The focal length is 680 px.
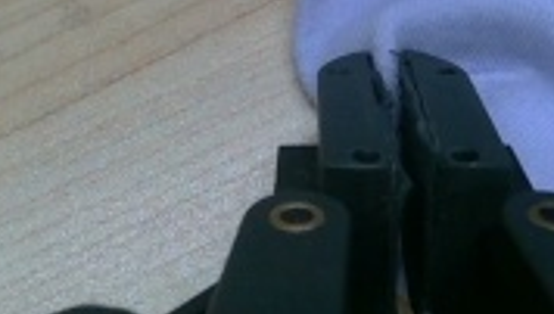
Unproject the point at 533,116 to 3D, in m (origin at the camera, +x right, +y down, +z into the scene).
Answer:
(0.037, -0.006, 0.095)

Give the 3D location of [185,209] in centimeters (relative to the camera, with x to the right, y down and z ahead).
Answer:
(-1.5, 0.8, 11.3)

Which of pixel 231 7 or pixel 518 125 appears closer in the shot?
pixel 518 125

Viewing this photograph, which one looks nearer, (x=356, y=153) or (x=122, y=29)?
(x=356, y=153)

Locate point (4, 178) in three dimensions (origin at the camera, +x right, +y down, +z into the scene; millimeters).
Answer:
(-45, 3, 115)

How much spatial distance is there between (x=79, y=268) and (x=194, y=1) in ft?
0.16

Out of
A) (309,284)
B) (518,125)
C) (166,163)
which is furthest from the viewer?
(166,163)

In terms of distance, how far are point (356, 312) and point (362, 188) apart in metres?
0.01

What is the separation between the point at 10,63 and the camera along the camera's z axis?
120mm

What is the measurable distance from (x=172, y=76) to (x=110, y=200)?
2.3cm

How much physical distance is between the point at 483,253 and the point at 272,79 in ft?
0.18

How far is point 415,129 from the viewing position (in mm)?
81

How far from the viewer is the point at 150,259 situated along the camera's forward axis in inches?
4.37

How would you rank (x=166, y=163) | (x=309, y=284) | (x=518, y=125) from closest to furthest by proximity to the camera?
(x=309, y=284) → (x=518, y=125) → (x=166, y=163)

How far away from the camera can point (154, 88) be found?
0.388 feet

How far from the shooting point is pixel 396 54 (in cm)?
9.5

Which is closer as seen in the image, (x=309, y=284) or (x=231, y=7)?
(x=309, y=284)

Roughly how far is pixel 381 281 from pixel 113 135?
5.8 centimetres

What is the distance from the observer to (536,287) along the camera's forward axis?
0.205 ft

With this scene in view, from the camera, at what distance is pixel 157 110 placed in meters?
0.12

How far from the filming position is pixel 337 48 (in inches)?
3.89

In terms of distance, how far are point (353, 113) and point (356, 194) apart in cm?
1.3

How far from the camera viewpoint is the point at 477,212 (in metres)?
0.07
